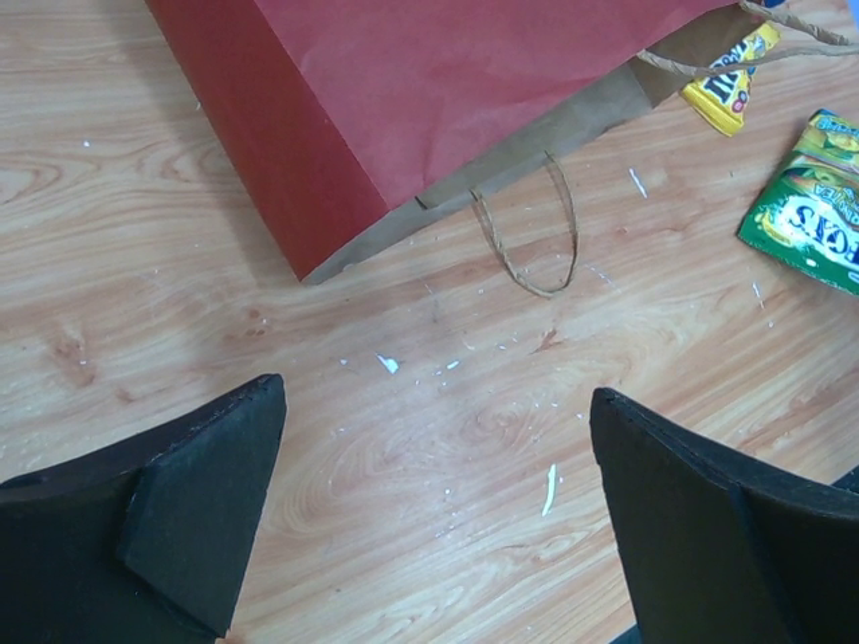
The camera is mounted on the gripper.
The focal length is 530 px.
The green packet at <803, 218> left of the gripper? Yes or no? no
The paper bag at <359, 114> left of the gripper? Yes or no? yes
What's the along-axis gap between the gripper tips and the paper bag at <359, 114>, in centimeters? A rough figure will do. 12
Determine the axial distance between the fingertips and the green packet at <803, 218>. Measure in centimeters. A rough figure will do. 28
